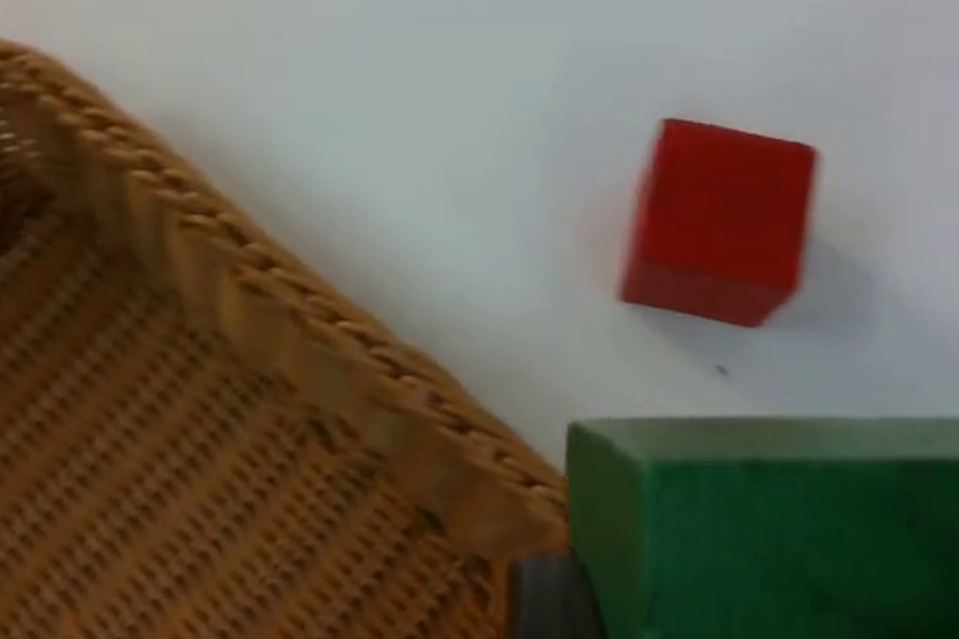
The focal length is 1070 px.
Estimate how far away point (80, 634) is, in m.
0.353
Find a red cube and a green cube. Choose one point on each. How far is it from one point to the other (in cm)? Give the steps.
Red cube: at (718, 242), depth: about 33.0 cm
Green cube: at (773, 562), depth: about 8.5 cm
Offset in the image plane: about 8.4 cm
Depth offset = 33.0 - 8.5 = 24.5 cm
Distance = sqrt(offset in the image plane^2 + depth offset^2) = sqrt(8.4^2 + 24.5^2) = 25.9 cm
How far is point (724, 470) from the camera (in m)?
0.086
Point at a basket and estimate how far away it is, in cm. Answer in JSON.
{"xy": [155, 488], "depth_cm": 36.3}
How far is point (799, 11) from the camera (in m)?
0.402
